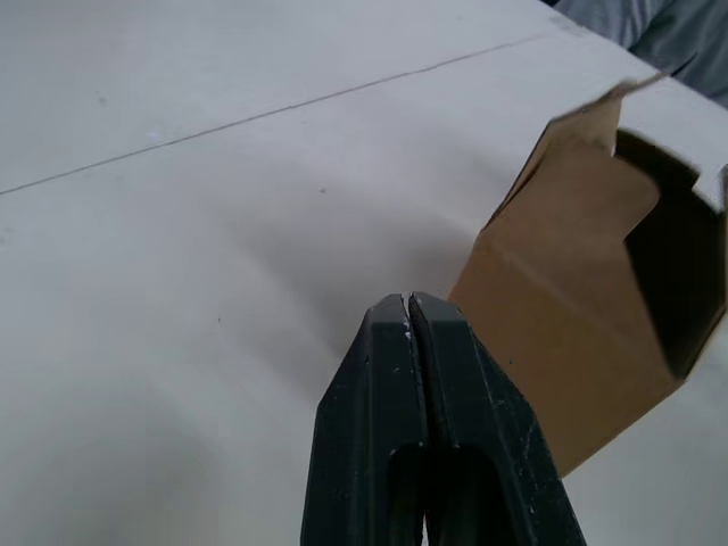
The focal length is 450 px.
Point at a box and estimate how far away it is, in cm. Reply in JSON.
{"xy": [589, 287], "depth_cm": 11.8}
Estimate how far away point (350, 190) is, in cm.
23.6
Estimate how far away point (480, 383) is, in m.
0.06
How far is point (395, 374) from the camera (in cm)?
6.5
